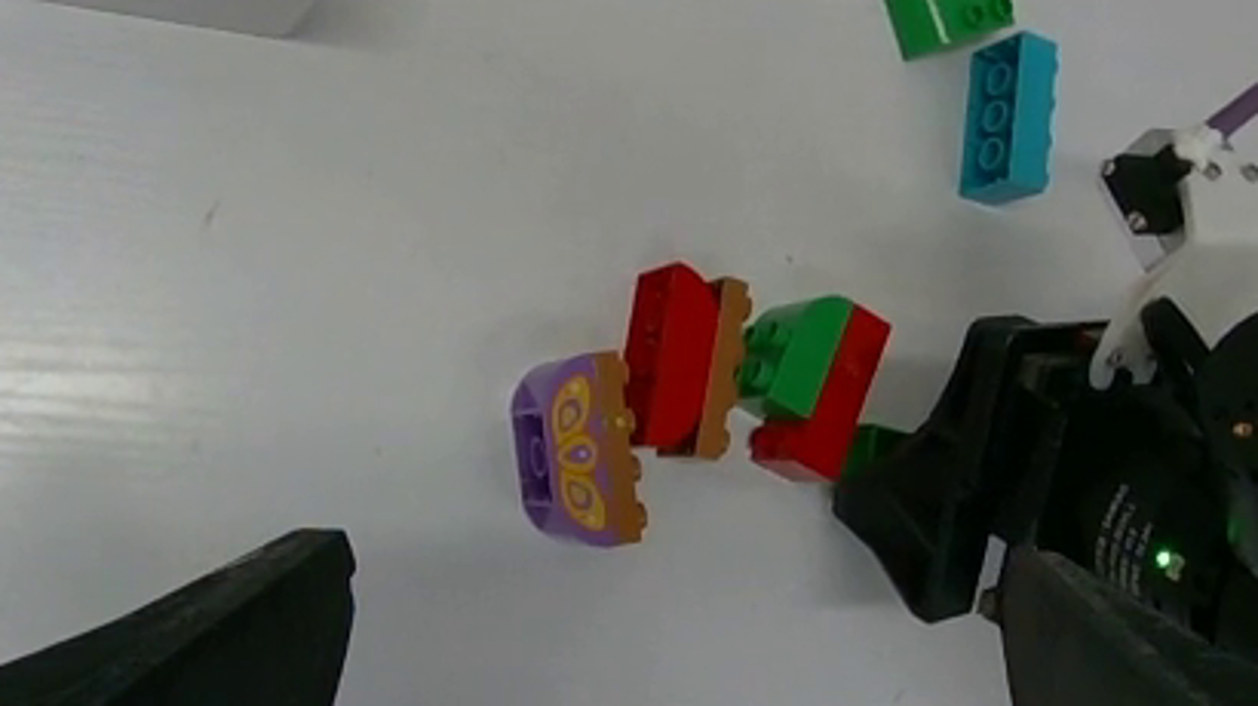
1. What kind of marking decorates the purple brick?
It has a yellow and orange design of rounded, petal-like loops, resembling butterfly wings.
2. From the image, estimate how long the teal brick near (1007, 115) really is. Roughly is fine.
7 centimetres
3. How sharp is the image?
Slightly soft and blurry
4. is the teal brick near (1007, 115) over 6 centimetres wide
No
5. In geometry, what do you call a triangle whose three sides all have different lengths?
It is called a scalene triangle.
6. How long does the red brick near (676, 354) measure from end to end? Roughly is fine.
6 centimetres
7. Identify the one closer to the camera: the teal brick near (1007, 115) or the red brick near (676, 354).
The red brick
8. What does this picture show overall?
Colourful plastic toy bricks, some joined together, lie on a white surface near black and white robotic equipment.
